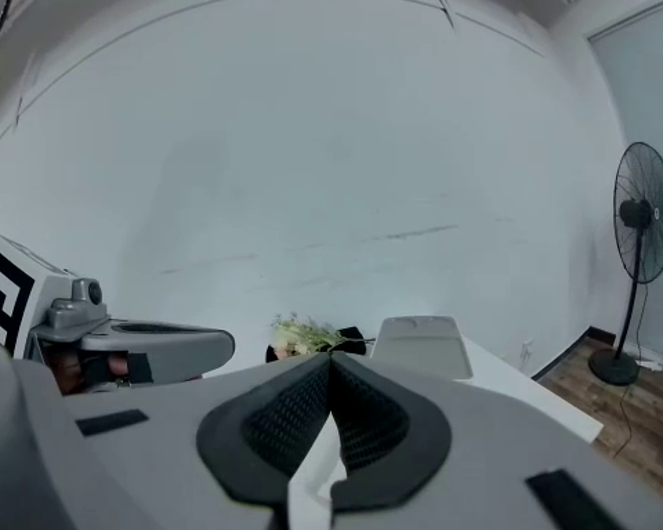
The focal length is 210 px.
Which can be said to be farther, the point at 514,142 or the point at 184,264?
the point at 514,142

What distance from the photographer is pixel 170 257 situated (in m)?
0.574

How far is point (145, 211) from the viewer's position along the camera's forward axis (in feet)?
1.764

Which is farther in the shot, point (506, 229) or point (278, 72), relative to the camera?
point (506, 229)

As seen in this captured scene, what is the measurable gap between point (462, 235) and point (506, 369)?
0.480 m

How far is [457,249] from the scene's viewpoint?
0.702 metres

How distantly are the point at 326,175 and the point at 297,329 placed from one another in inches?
18.30

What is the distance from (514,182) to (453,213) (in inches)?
15.69

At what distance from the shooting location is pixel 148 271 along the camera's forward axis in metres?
0.569

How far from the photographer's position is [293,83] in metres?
0.537

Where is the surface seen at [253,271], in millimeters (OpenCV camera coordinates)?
(-239, 21, 618)

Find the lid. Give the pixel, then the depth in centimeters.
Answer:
[421,344], 44.4 centimeters

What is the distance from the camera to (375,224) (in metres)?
0.647

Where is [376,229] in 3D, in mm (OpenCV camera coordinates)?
(144, -112, 650)

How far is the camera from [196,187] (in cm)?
55.3

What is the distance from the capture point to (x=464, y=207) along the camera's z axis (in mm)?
682

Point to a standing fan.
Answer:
(637, 231)

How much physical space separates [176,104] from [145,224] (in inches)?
16.62

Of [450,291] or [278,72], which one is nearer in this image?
[278,72]
